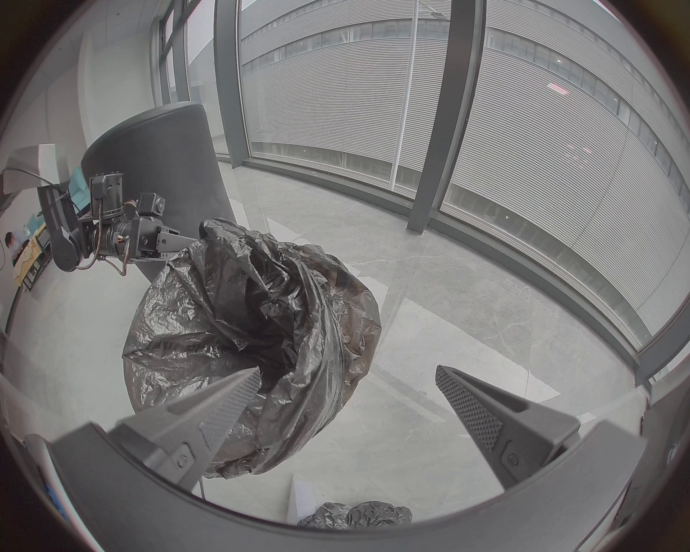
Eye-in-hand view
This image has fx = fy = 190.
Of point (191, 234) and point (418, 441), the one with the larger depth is point (191, 234).
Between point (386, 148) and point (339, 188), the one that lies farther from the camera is point (339, 188).
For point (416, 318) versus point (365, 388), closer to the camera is point (365, 388).
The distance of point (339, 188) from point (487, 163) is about 65.4 centimeters.
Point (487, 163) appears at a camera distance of 46.5 centimeters.
